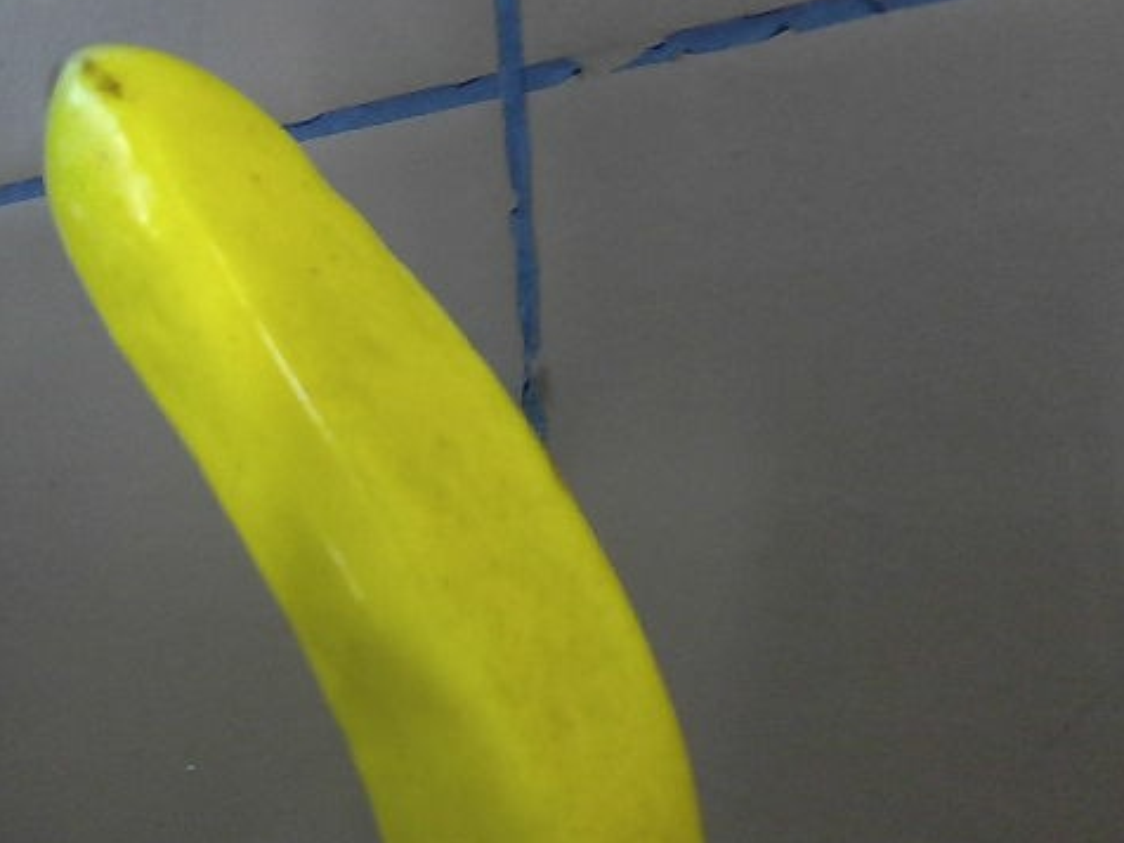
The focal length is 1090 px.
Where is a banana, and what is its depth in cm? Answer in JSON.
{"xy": [435, 567], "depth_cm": 12.2}
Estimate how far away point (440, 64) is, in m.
0.426
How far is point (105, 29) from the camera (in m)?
0.504
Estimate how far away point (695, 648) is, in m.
0.372
